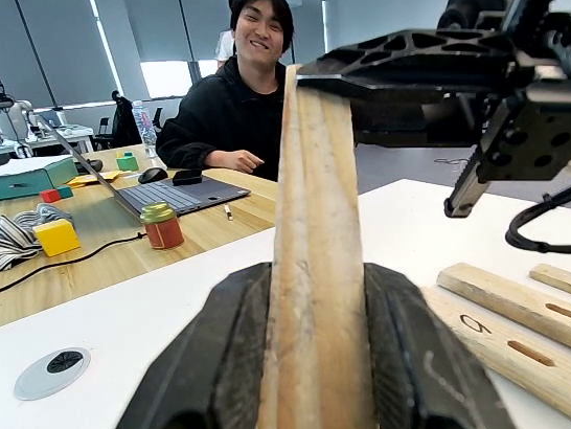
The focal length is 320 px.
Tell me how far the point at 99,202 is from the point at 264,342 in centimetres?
89.0

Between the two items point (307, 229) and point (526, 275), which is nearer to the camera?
point (307, 229)

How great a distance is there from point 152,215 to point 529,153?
20.05 inches

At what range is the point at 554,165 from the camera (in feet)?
0.432

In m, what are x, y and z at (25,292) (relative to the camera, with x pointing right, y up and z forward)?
(-0.359, -0.109, 0.460)

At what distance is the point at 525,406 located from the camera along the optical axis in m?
0.195

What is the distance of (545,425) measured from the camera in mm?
182

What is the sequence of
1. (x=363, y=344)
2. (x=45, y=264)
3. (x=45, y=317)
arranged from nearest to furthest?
(x=363, y=344), (x=45, y=317), (x=45, y=264)

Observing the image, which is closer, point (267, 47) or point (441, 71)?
point (441, 71)

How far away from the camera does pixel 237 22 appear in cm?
95.8

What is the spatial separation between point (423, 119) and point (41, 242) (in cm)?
63.1

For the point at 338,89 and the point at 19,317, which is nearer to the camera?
the point at 338,89

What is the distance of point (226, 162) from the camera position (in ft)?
3.339

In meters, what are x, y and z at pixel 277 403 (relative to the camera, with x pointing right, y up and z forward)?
(-0.002, -0.045, 0.072)

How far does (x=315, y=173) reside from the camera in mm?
107

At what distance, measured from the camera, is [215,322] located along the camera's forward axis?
6.6 centimetres

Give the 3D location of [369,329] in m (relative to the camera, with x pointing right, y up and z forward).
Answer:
(0.022, -0.029, 0.078)

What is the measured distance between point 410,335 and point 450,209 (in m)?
0.141

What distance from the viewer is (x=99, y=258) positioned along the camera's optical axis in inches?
20.88

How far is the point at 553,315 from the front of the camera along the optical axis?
25.1 centimetres

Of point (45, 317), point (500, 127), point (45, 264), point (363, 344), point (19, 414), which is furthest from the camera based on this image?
point (45, 264)

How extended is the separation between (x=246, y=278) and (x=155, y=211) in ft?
1.607

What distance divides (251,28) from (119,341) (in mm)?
903
